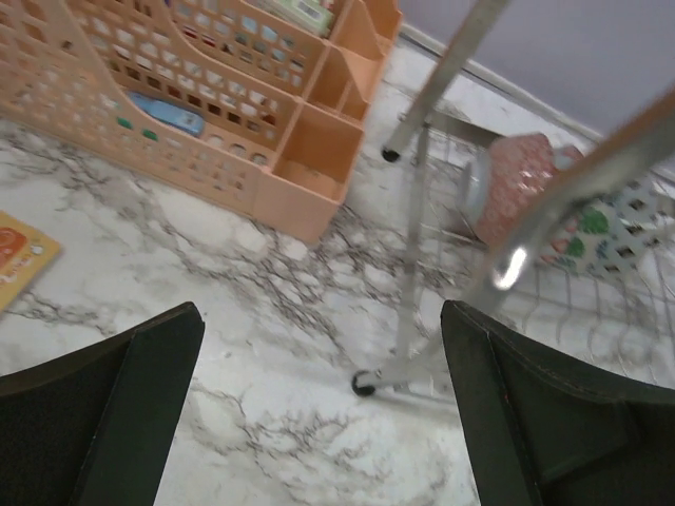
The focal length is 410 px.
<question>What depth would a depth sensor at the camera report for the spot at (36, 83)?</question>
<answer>31.5 cm</answer>
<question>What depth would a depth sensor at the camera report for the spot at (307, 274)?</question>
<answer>40.1 cm</answer>
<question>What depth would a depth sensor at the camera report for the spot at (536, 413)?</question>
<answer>8.1 cm</answer>
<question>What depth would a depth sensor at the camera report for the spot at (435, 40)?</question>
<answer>57.8 cm</answer>
